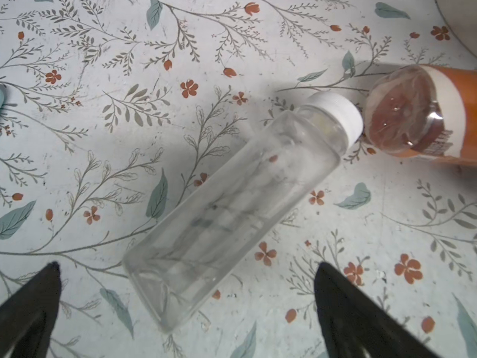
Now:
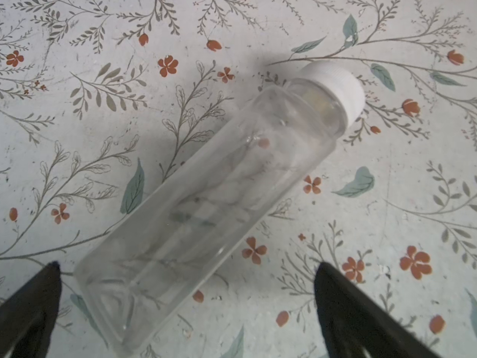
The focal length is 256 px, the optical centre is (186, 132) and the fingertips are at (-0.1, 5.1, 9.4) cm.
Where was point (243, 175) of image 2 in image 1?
[256, 187]
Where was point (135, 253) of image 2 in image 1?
[166, 251]
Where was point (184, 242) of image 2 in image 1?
[206, 245]
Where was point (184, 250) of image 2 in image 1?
[206, 252]
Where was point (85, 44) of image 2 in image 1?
[116, 67]
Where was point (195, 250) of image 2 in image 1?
[214, 252]
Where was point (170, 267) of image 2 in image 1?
[192, 266]
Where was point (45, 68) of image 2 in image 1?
[80, 86]
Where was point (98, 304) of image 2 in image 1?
[141, 289]
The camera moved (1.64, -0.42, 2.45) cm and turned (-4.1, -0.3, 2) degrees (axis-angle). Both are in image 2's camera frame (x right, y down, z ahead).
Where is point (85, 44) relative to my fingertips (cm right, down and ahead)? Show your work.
In image 1: (116, 67)
Lens distortion: small
Without the rotation = (116, 67) rotated by (4.1, 0.3, -2) degrees = (113, 50)
Parallax in x = 113 - 85 = 28 px
Pixels from centre = 113 - 186 = -73 px
Depth = (focal length * move right - pixels from centre * move ahead) / parallax = (256 * 1.64 - (-73) * 2.45) / 28 = (419.84 - (-178.85)) / 28 = 598.69 / 28 = 21.4 cm
Right of the camera: about -8.4 cm
Down from the camera: about -6.9 cm
From the fingertips = (right, down, depth) - fingertips = (-8.4, -6.9, 21.4) - (-0.1, 5.1, 9.4) = (-8.3, -12.0, 12.0) cm
Between the fingers? no
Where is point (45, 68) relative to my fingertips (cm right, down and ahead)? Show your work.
In image 1: (80, 86)
Lens distortion: small
Without the rotation = (80, 86) rotated by (4.1, 0.3, -2) degrees = (78, 71)
Parallax in x = 78 - 45 = 33 px
Pixels from centre = 78 - 186 = -108 px
Depth = (focal length * move right - pixels from centre * move ahead) / parallax = (256 * 1.64 - (-108) * 2.45) / 33 = (419.84 - (-264.6)) / 33 = 684.44 / 33 = 20.7 cm
Right of the camera: about -11.4 cm
Down from the camera: about -4.9 cm
From the fingertips = (right, down, depth) - fingertips = (-11.4, -4.9, 20.7) - (-0.1, 5.1, 9.4) = (-11.3, -10.0, 11.3) cm
Between the fingers? no
